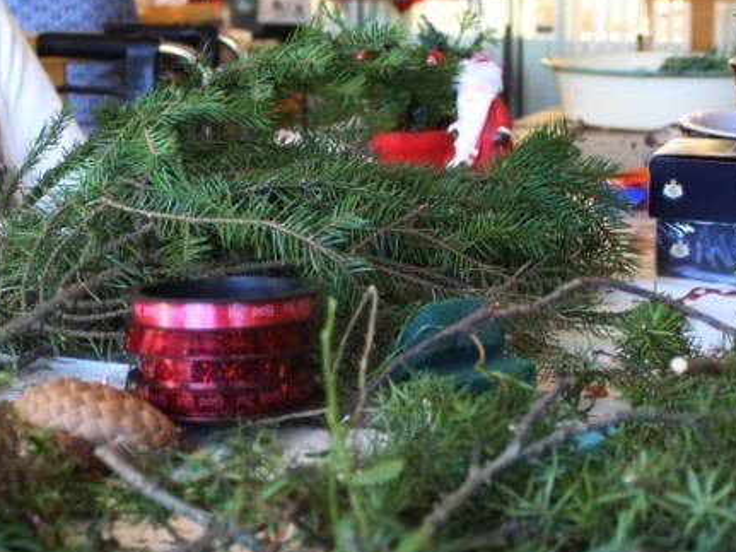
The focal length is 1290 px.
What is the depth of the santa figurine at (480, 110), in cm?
136.0
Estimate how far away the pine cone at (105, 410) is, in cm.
62.5
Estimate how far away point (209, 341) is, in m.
0.679
